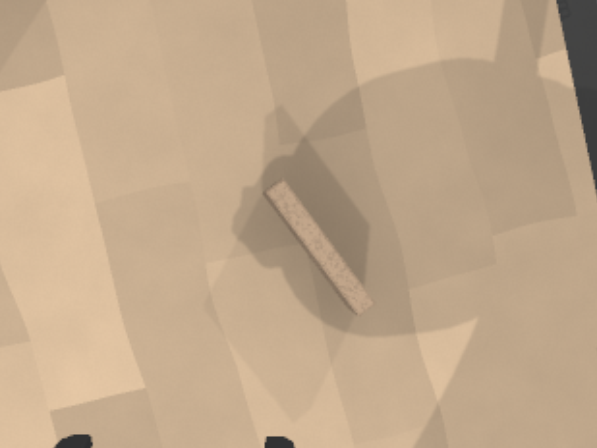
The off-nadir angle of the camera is 7 degrees.
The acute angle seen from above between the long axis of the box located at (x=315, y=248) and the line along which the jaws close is 53 degrees.
